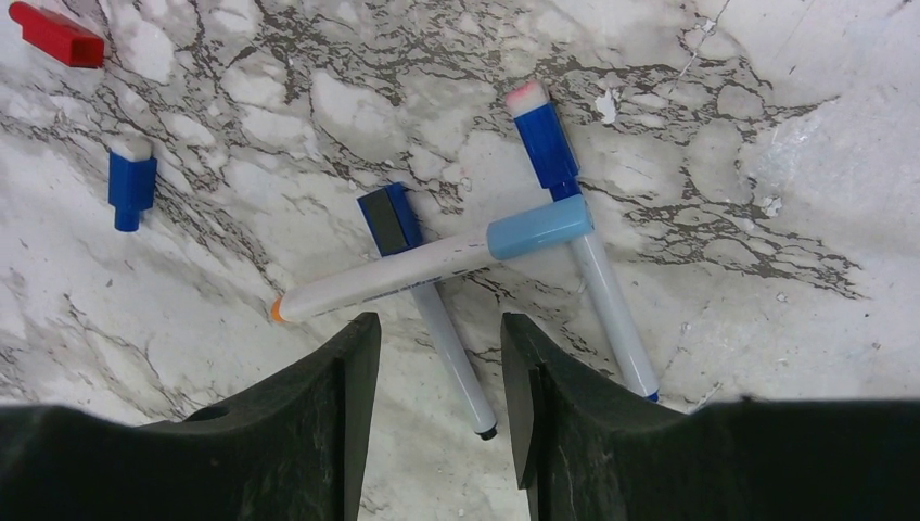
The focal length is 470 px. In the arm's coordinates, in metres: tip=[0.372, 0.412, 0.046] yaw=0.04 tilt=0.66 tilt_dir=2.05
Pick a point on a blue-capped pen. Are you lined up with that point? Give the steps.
Blue-capped pen: pixel (605, 303)
Going straight down, the gripper lands at: (466, 293)
Offset right in the image ≈ 0.049 m
Offset up in the image ≈ 0.004 m
Image right, in the arm's axes = (cos(yaw), sin(yaw)) = (cos(0.04), sin(0.04)) = (0.999, 0.040)
Image up, in the arm's axes = (-sin(yaw), cos(yaw)) = (-0.040, 0.999)
Move = offset right · image right + offset up · image up = 0.049 · (0.999, 0.040) + 0.004 · (-0.040, 0.999) = (0.049, 0.006) m
Target = tip + move = (0.372, 0.412) + (0.049, 0.006) = (0.421, 0.418) m
Distance to move = √(0.049² + 0.006²) = 0.049 m
Lined up (within 0.02 m)? 0.049 ≥ 0.02, so no
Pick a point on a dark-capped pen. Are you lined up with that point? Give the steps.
Dark-capped pen: pixel (452, 358)
Going straight down, the gripper lands at: (466, 293)
Offset right in the image ≈ -0.004 m
Offset up in the image ≈ -0.024 m
Image right, in the arm's axes = (cos(yaw), sin(yaw)) = (cos(0.04), sin(0.04)) = (0.999, 0.040)
Image up, in the arm's axes = (-sin(yaw), cos(yaw)) = (-0.040, 0.999)
Move = offset right · image right + offset up · image up = -0.004 · (0.999, 0.040) + (-0.024) · (-0.040, 0.999) = (-0.003, -0.024) m
Target = tip + move = (0.372, 0.412) + (-0.003, -0.024) = (0.369, 0.388) m
Distance to move = √((-0.003)² + (-0.024)²) = 0.024 m
Lined up (within 0.02 m)? 0.024 ≥ 0.02, so no
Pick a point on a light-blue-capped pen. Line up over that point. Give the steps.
Light-blue-capped pen: pixel (435, 266)
Going straight down, the gripper lands at: (466, 293)
Offset right in the image ≈ -0.003 m
Offset up in the image ≈ 0.016 m
Image right, in the arm's axes = (cos(yaw), sin(yaw)) = (cos(0.04), sin(0.04)) = (0.999, 0.040)
Image up, in the arm's axes = (-sin(yaw), cos(yaw)) = (-0.040, 0.999)
Move = offset right · image right + offset up · image up = -0.003 · (0.999, 0.040) + 0.016 · (-0.040, 0.999) = (-0.004, 0.016) m
Target = tip + move = (0.372, 0.412) + (-0.004, 0.016) = (0.368, 0.428) m
Distance to move = √((-0.004)² + 0.016²) = 0.016 m
Lined up before the move (within 0.02 m)? 0.016 < 0.02, so yes
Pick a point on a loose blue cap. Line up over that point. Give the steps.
Loose blue cap: pixel (130, 187)
Going straight down, the gripper lands at: (466, 293)
Offset right in the image ≈ -0.140 m
Offset up in the image ≈ 0.036 m
Image right, in the arm's axes = (cos(yaw), sin(yaw)) = (cos(0.04), sin(0.04)) = (0.999, 0.040)
Image up, in the arm's axes = (-sin(yaw), cos(yaw)) = (-0.040, 0.999)
Move = offset right · image right + offset up · image up = -0.140 · (0.999, 0.040) + 0.036 · (-0.040, 0.999) = (-0.141, 0.030) m
Target = tip + move = (0.372, 0.412) + (-0.141, 0.030) = (0.231, 0.442) m
Distance to move = √((-0.141)² + 0.030²) = 0.144 m
Lined up before the move (within 0.02 m)? 0.144 ≥ 0.02, so no
